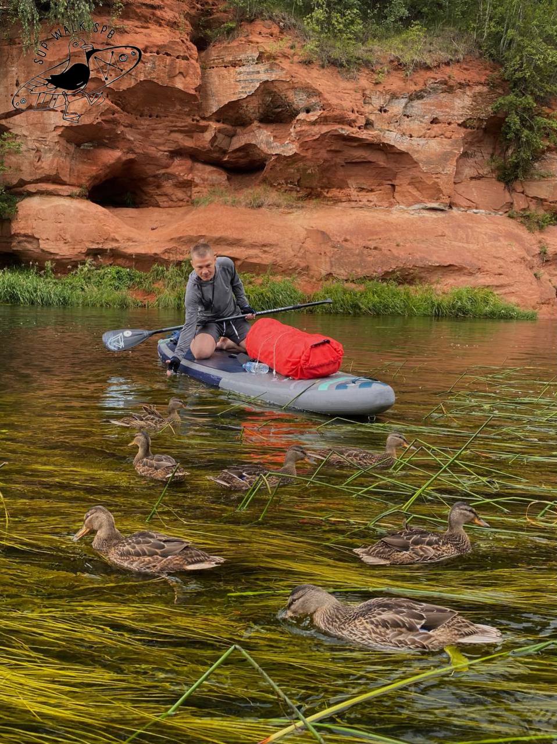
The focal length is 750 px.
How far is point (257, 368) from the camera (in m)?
8.055
